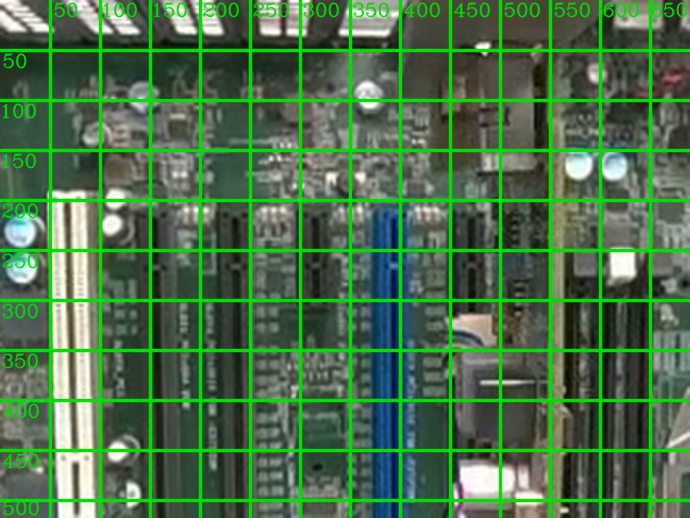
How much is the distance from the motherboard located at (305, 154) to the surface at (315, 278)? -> Approx. 3.4 centimetres
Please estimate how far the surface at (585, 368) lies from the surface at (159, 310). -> Approx. 11.5 centimetres
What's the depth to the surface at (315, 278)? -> Approx. 27.0 centimetres
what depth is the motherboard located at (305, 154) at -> Approx. 27.9 centimetres
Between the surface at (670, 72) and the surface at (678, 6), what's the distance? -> Approx. 2.5 centimetres
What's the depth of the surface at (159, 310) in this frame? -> Approx. 27.2 centimetres
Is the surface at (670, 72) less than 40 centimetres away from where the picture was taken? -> Yes
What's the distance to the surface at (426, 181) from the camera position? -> Approx. 28.0 centimetres
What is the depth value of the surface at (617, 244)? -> Approx. 28.0 centimetres
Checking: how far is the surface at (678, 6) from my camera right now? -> Approx. 26.9 centimetres
